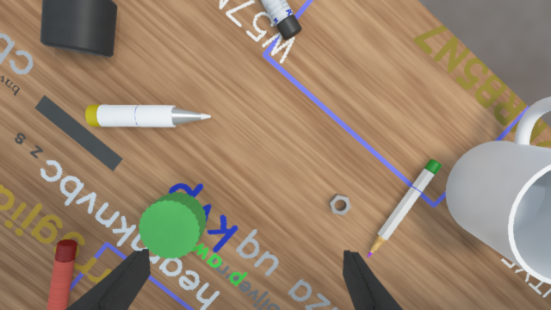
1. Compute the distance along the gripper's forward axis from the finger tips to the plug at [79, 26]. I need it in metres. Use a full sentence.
The fingertips would draw level with the plug at [79, 26] after a forward move of 0.14 metres.
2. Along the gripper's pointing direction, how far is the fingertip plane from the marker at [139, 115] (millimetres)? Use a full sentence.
Ignoring sideways offset, the marker at [139, 115] is ahead of the fingertips along the gripper's axis by 160 millimetres.
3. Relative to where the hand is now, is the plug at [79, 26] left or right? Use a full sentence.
Horizontally, the plug at [79, 26] is offset from the gripper to the left.
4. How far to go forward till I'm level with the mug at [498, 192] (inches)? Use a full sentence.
The along-axis distance from the fingertips to the mug at [498, 192] works out to 4 inches.
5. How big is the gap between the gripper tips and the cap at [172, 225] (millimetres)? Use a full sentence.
From the fingertips, the distance to the cap at [172, 225] comes to 170 millimetres.
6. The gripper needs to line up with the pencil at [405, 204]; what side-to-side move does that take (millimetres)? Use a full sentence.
Measured sideways from the fingers, the position of the pencil at [405, 204] is 121 millimetres right.
